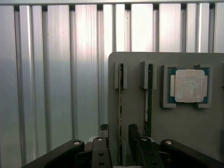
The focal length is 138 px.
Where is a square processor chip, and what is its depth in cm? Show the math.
Pixel: (189, 85)
Edges: (191, 69), (191, 102)
Span in pixels = 102 - 69 = 33 px
Actual span ~ 4.3 cm
Depth = focal length * actual span / span in pixels = 138 * 4.3 / 33 = 18.0 cm
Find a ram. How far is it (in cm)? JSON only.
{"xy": [121, 91], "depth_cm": 17.6}
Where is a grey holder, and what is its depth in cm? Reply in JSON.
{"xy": [182, 127], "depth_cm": 19.4}
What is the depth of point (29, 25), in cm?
19.7
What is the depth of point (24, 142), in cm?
20.8
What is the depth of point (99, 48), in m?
0.20
